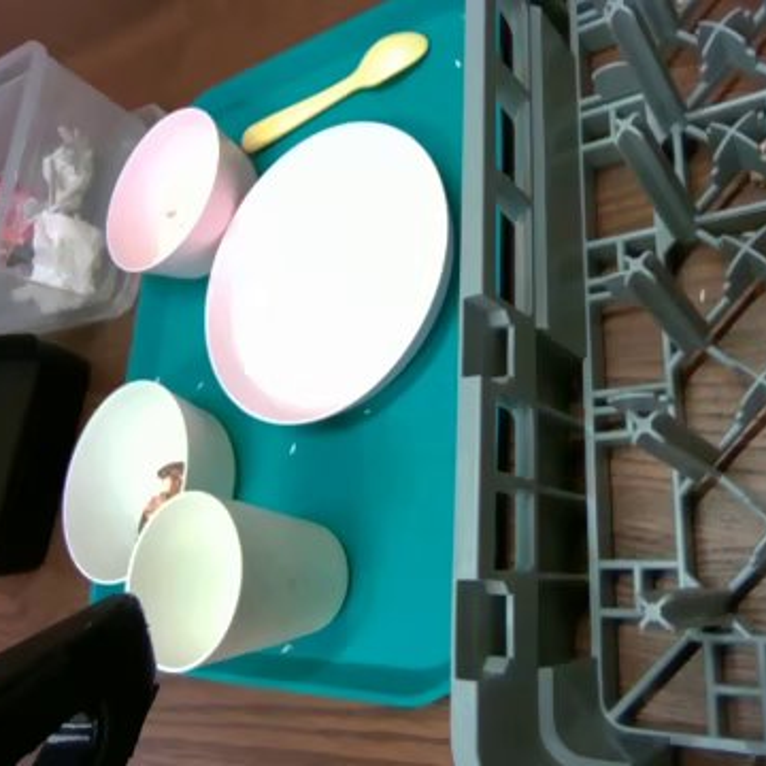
Question: If the right side of the image is trimmed away right up to the gripper, is the cup removed?
Answer: no

Question: If this photo were flipped horizontally, would the cup appear on the right or left side of the gripper?
Answer: right

